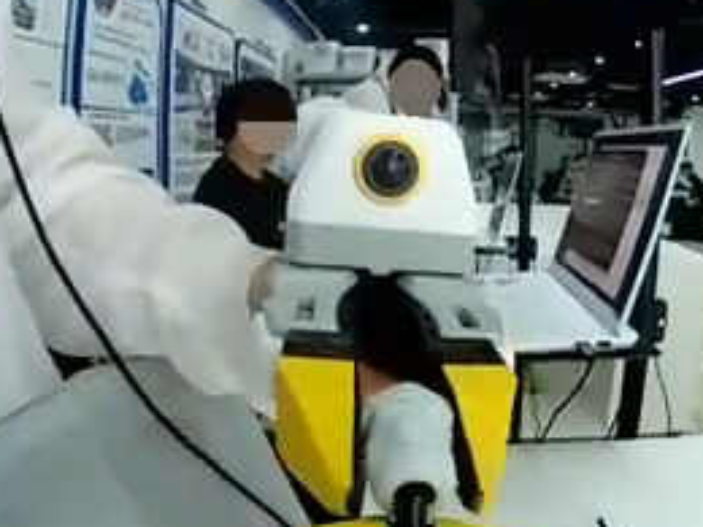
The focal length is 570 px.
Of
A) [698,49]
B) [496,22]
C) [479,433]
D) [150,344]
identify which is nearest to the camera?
[479,433]

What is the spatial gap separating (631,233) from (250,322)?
470 millimetres

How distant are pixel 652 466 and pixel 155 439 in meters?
0.53

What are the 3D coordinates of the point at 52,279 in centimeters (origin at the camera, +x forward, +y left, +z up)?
(30.8, 18.0, -0.9)

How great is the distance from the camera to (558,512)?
494 millimetres

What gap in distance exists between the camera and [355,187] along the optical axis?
219 mm

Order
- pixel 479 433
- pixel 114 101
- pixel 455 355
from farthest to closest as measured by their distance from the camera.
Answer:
pixel 114 101
pixel 455 355
pixel 479 433

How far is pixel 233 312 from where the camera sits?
304 millimetres

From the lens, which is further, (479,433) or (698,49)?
(698,49)

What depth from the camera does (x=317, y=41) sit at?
4.15m

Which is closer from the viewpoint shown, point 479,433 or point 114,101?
point 479,433

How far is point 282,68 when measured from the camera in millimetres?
3726

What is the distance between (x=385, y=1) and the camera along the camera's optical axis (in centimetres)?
408.7

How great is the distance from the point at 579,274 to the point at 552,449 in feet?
0.80

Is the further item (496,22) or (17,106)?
(496,22)

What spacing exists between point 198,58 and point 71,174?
99.60 inches

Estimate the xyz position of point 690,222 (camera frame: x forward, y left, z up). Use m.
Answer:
(4.565, -3.102, 0.383)

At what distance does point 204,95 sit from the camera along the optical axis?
2.69 metres

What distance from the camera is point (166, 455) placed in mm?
318

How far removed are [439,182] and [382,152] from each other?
1.00 inches

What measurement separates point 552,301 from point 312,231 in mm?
577

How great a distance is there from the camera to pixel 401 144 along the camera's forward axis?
22.2 centimetres

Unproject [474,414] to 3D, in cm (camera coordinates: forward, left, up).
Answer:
(16.0, -3.5, -4.5)
